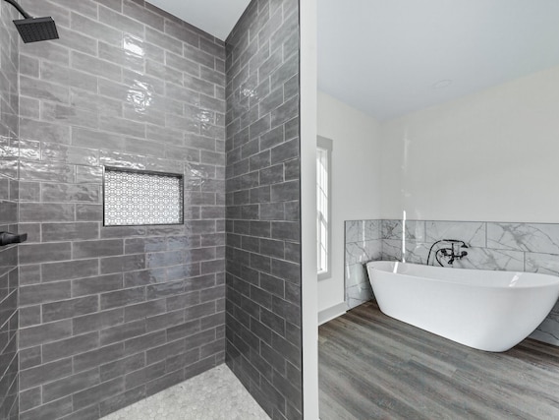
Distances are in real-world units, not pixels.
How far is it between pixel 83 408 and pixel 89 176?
1471 mm

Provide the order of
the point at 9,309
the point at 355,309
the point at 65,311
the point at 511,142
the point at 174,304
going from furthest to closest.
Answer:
1. the point at 355,309
2. the point at 511,142
3. the point at 174,304
4. the point at 65,311
5. the point at 9,309

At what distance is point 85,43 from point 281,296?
2.03 metres

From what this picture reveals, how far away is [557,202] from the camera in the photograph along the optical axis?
223 centimetres

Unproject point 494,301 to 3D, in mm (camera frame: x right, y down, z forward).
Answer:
(1853, 794, 2097)

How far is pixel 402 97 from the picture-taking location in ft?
9.55

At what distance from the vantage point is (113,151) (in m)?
1.48

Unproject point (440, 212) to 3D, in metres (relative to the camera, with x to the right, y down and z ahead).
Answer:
(2.08, 0.04, 3.11)

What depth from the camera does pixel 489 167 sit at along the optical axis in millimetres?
2652

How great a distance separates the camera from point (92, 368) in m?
1.41

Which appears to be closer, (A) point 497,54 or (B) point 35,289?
(B) point 35,289

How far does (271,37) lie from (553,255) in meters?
3.21

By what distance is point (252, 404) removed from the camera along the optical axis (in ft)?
5.24

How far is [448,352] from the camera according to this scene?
2.17m

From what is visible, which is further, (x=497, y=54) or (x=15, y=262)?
(x=497, y=54)

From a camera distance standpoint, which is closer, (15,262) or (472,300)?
(15,262)

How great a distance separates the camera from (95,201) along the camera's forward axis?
4.66 ft

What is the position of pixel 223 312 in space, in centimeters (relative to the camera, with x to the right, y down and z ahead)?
(-50, 90, 199)

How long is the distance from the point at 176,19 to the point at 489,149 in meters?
3.32

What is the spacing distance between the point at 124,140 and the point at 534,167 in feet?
11.7

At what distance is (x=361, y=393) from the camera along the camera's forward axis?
169 cm

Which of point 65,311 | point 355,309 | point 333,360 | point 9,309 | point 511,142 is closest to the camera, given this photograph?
point 9,309

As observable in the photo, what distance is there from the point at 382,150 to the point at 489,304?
7.30 feet
